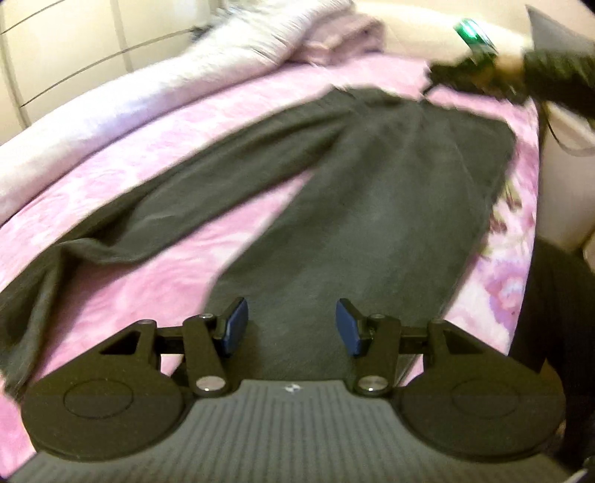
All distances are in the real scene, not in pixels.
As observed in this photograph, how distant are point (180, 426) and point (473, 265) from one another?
24.7 cm

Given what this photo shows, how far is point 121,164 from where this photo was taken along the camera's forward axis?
45.5cm

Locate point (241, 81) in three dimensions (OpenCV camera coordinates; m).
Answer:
(-0.166, -0.484, 0.738)

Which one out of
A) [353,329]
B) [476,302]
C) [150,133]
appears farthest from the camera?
[150,133]

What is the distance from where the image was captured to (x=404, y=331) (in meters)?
0.092

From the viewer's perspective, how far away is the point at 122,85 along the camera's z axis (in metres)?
0.558

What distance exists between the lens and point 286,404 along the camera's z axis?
0.055m

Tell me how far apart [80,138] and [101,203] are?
0.290 meters

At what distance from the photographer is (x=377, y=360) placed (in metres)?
0.072

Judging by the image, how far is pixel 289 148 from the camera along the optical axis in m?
0.362

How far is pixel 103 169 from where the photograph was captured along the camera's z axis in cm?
45.4

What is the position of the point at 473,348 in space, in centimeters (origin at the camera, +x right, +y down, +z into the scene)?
(5.8, 3.5, 7.2)

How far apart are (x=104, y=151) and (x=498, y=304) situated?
0.763 meters

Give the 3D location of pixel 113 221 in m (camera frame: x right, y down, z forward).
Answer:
(-0.224, -0.024, 0.290)

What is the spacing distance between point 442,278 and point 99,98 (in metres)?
0.799

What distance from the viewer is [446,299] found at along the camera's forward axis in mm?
188

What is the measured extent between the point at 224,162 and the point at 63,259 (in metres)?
0.242

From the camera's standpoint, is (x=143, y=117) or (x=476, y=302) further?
(x=143, y=117)

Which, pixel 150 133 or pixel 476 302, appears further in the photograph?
pixel 150 133

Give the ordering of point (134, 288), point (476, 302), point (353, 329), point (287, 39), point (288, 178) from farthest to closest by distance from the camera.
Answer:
1. point (287, 39)
2. point (288, 178)
3. point (134, 288)
4. point (476, 302)
5. point (353, 329)

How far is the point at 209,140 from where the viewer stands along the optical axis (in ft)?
1.507

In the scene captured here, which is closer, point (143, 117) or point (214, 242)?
point (214, 242)

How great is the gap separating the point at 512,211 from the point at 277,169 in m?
0.297
